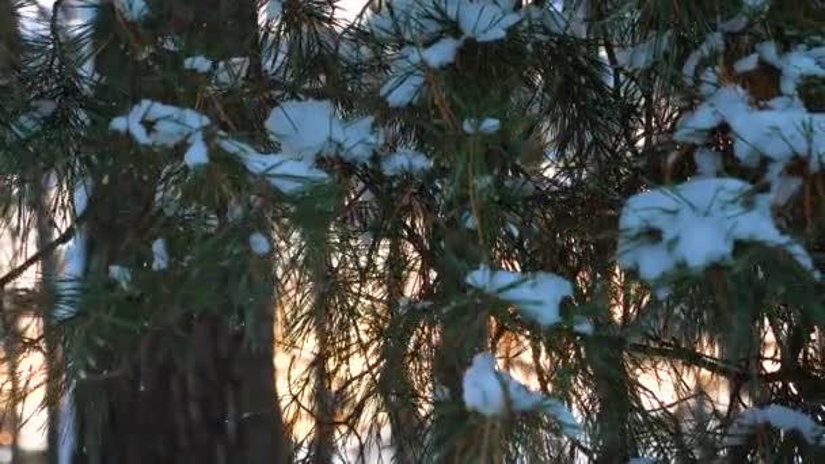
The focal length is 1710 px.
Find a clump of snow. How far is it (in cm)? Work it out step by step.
Location: (696, 227)
Edges: (620, 232), (801, 246)
Apparent size = sqrt((801 - 620)^2 + (246 - 232)^2) = 182 px
Actual size: about 20.0 cm
Depth = focal length * actual size / apparent size = 1710 * 20.0 / 182 = 187.9 cm
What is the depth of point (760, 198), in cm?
190.4
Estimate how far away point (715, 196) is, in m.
1.91
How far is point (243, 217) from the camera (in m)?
2.08
